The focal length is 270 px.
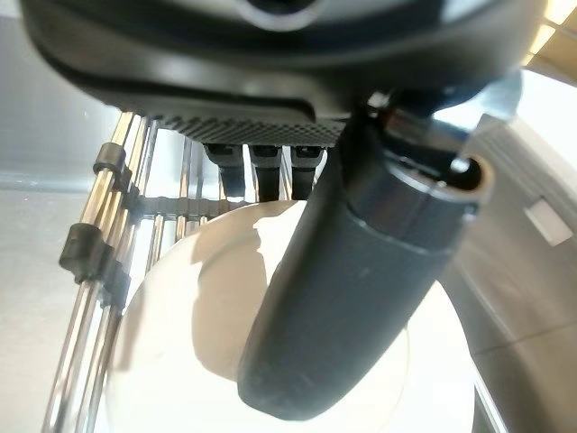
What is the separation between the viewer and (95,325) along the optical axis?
144mm

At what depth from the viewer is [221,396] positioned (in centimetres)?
12.4

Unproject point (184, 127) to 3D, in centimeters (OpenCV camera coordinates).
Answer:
(-3.1, -2.7, 7.2)

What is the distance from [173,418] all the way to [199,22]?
0.473 feet

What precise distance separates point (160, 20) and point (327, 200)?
0.140 ft

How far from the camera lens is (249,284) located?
5.62 inches

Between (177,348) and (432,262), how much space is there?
0.124m

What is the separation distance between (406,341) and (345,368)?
8.7 cm

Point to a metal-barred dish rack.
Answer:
[99,252]

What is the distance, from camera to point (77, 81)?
52 mm

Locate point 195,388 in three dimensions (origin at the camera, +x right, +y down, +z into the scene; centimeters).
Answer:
(-4.9, 7.2, 12.5)

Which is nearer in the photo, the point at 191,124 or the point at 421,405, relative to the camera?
the point at 191,124

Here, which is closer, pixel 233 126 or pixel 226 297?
pixel 233 126

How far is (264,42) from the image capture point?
0.045m

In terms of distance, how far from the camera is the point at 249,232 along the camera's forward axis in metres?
0.154

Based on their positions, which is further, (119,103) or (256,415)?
(256,415)

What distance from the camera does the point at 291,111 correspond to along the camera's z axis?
0.060m

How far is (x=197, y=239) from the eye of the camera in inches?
5.88
